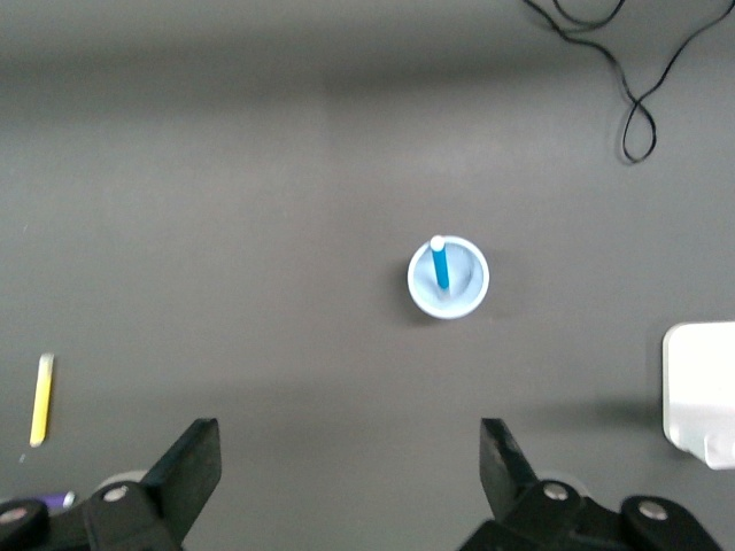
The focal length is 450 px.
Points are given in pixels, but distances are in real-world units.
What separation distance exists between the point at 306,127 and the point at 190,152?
0.162 meters

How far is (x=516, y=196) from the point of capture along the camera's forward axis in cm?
58.0

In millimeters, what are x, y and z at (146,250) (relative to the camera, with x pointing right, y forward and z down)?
(-311, 614, -37)

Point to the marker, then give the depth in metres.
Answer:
(441, 263), 0.506 metres

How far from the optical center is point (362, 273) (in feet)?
1.968

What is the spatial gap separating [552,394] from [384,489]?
0.881 feet

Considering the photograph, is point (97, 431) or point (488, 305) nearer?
point (488, 305)

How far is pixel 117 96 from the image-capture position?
599 mm

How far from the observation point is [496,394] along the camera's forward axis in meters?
0.603

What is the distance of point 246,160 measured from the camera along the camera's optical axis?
0.596 meters

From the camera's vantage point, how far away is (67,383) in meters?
0.637

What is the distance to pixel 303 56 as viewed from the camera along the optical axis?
1.905 feet

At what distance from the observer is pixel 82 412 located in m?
0.640

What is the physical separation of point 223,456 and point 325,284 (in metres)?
0.291

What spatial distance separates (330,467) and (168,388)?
0.840ft

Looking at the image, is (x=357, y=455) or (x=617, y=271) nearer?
(x=617, y=271)

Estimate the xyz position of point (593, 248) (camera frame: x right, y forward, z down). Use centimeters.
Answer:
(29.2, 58.0, -3.8)
